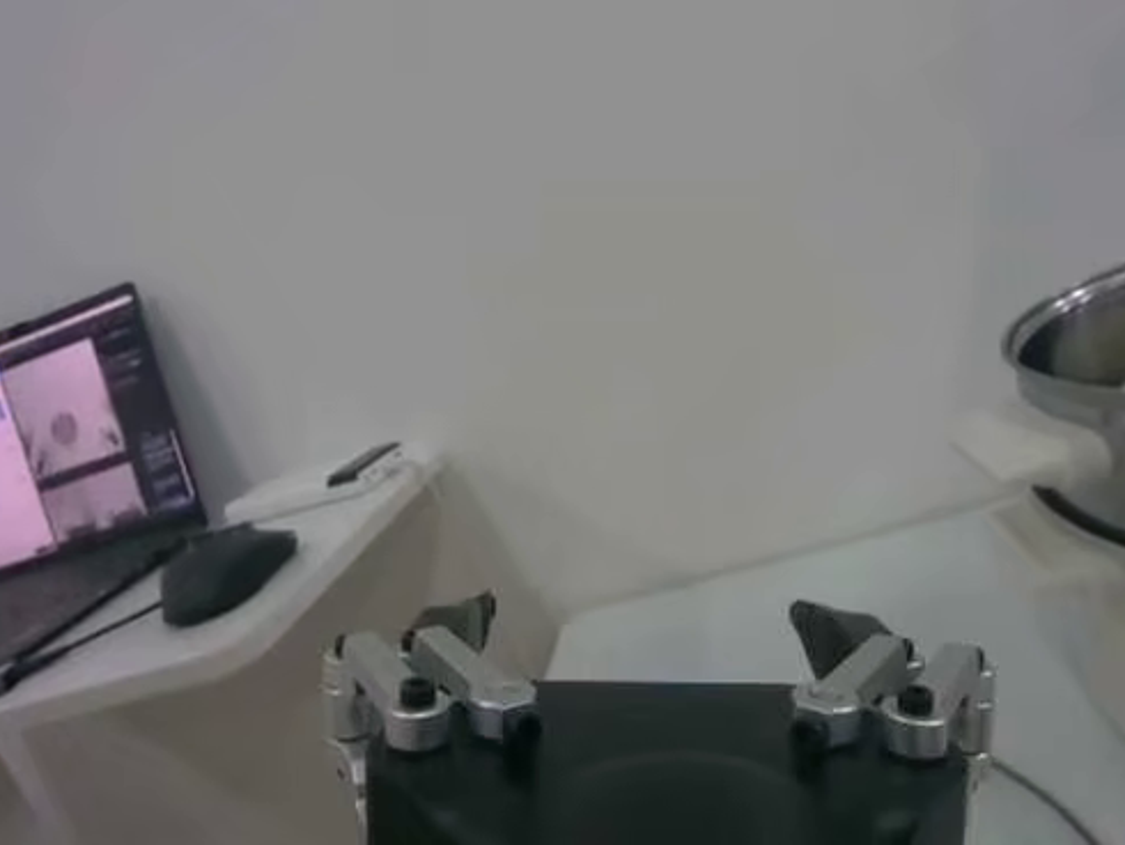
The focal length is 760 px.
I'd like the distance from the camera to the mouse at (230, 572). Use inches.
19.3
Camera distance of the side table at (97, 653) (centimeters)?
48.6
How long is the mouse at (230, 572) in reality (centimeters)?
9.2
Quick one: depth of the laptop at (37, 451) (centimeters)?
76.3
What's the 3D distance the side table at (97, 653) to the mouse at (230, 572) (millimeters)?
100
